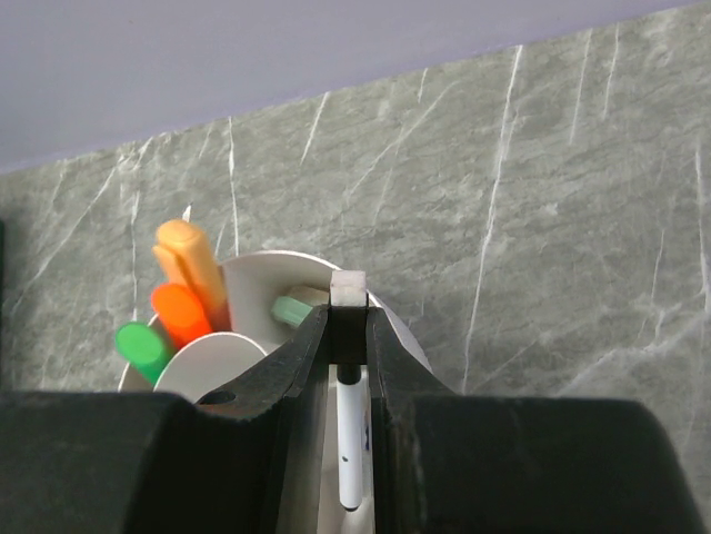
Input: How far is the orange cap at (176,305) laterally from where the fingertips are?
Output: Approximately 7.4 cm to the left.
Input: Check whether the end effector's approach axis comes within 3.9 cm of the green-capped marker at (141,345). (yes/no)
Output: No.
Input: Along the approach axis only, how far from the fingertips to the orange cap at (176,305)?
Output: The orange cap at (176,305): 2.2 cm.
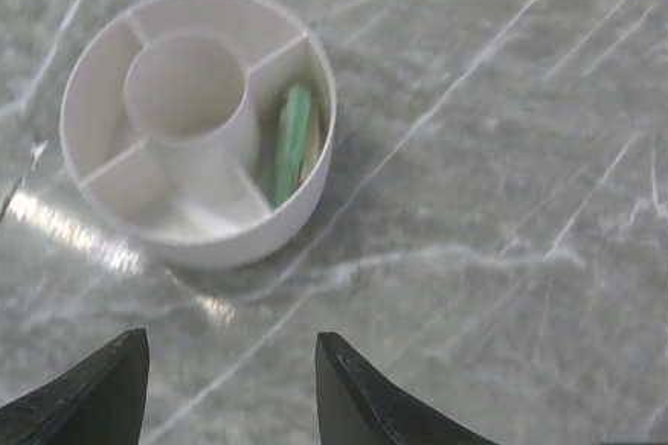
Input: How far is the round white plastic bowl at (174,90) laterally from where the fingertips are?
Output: Approximately 3.9 cm to the left.
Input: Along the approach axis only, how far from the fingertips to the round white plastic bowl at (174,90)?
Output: The round white plastic bowl at (174,90): 21.6 cm.
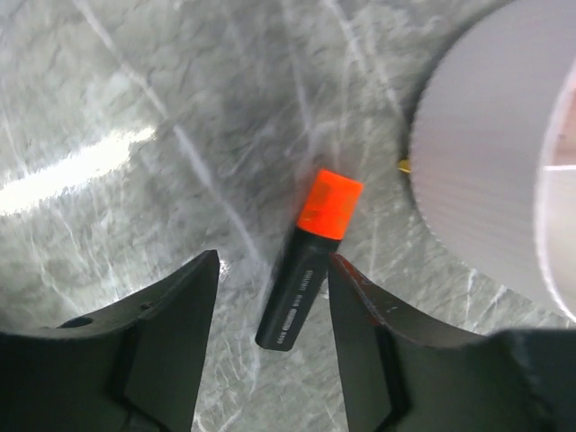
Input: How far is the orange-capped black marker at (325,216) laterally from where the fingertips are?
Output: Approximately 2.5 cm to the right.
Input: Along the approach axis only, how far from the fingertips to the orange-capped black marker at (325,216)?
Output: The orange-capped black marker at (325,216): 3.5 cm.
